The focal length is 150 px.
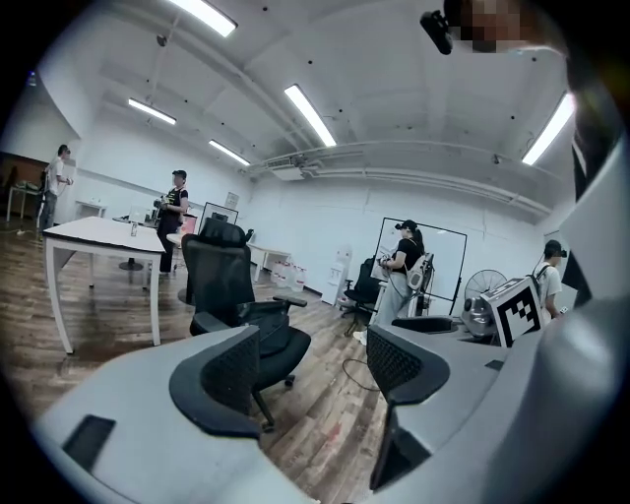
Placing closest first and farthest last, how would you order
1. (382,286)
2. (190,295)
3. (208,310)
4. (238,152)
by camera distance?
(208,310) → (190,295) → (382,286) → (238,152)

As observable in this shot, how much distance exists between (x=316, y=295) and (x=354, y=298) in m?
1.22

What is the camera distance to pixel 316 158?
3338 millimetres

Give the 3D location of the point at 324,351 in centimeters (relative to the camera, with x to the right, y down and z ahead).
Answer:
(9.1, 108.1, 141.0)

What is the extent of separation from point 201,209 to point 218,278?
186.02 inches

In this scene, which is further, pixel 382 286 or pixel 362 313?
pixel 362 313

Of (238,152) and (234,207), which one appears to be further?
(234,207)

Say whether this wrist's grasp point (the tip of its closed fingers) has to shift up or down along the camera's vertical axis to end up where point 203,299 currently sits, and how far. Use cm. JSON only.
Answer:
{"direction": "down", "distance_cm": 22.6}

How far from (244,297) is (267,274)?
10.768ft

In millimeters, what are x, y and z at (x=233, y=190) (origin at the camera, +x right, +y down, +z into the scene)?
(-3027, -2233, 4878)

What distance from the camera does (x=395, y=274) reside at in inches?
59.15

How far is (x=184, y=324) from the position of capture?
3.565ft

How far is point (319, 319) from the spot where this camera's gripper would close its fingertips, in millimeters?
2324

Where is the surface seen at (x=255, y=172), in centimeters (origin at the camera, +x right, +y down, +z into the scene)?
(-214.8, -278.6, 474.0)

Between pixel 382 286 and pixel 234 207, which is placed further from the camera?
pixel 234 207

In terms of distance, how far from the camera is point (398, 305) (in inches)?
57.95

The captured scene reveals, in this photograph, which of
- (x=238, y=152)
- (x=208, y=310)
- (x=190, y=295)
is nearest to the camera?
(x=208, y=310)

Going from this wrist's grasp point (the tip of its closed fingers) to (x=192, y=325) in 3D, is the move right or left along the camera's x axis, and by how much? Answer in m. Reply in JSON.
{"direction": "left", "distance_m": 0.677}

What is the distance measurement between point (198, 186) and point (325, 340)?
5.39 meters

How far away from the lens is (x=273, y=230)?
179.42 inches

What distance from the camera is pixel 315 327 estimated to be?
1919 mm

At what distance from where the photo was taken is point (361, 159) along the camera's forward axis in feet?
10.30

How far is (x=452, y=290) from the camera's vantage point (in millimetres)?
1521

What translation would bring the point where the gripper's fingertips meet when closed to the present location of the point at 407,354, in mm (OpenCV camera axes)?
(34, -5, -56)

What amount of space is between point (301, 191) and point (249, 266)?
366.2cm

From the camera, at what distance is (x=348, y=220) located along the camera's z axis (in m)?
3.35

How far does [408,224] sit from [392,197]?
1725 millimetres
